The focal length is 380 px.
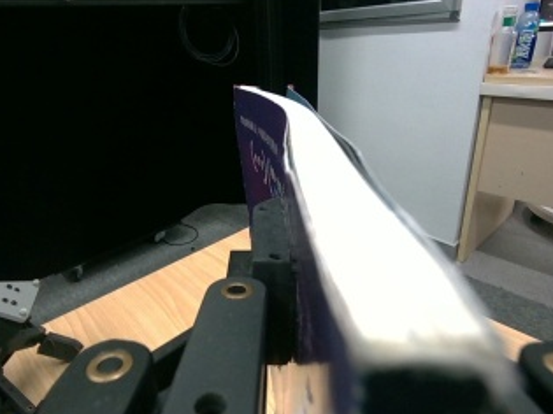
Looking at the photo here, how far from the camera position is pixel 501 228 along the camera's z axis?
181.2cm

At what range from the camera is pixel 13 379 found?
15.58 inches

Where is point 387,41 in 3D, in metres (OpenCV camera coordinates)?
(0.421, -0.633, 1.456)

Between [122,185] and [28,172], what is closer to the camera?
[28,172]

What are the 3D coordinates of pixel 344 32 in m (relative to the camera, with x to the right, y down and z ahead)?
(0.280, -0.717, 1.563)

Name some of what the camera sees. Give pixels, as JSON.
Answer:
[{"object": "purple book", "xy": [351, 258]}]

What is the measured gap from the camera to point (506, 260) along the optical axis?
1582 millimetres

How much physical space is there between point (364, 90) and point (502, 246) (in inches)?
35.56

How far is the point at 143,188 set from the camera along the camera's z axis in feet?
5.047

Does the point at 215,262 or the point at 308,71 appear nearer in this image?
the point at 215,262

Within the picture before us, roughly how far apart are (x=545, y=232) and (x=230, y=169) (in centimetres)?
147.8

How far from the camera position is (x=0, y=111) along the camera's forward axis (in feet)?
3.535

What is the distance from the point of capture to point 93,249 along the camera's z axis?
1481 mm

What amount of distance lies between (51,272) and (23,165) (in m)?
0.435

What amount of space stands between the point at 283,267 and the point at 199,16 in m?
1.553

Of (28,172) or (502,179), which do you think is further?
(502,179)

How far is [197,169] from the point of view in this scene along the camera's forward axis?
1704mm

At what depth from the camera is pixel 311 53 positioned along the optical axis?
1.451m
